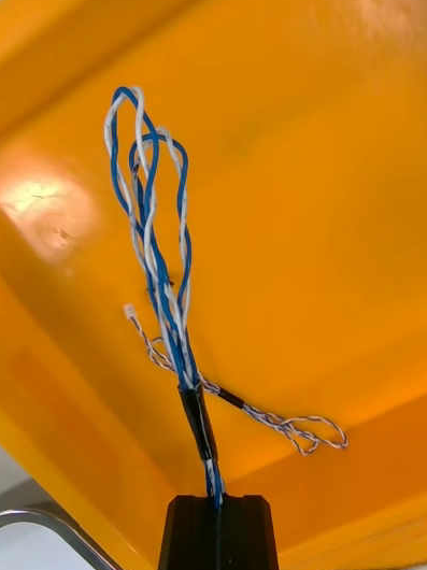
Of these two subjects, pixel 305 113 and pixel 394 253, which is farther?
pixel 394 253

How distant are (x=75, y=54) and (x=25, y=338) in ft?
0.517

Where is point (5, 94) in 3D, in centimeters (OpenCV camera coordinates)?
(-9.0, -8.3, 18.8)

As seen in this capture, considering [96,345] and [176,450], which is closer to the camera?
[96,345]

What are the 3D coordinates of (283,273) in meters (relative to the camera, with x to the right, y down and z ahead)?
(0.041, -0.006, 0.249)

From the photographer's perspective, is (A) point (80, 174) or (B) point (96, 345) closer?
(A) point (80, 174)

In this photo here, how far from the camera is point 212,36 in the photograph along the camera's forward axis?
0.210 m

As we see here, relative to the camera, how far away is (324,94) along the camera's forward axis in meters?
0.217

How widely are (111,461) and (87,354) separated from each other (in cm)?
6.9

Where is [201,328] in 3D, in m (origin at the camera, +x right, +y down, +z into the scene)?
(-0.007, 0.027, 0.262)

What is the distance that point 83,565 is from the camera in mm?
336

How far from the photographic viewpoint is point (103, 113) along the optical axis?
222mm

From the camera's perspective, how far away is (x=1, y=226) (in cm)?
24.3

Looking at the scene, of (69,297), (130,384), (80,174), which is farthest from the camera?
(130,384)

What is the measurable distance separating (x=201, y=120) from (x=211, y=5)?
0.051m

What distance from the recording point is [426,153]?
0.225 metres

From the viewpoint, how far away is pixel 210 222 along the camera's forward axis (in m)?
0.240

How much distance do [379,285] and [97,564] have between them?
27.6 cm

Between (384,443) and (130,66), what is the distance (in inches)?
10.18

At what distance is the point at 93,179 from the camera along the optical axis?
9.16 inches

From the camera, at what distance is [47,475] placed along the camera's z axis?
22.3 cm

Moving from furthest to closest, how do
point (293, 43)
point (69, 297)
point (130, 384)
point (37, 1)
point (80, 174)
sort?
point (130, 384), point (69, 297), point (80, 174), point (293, 43), point (37, 1)

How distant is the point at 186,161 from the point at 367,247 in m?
0.113
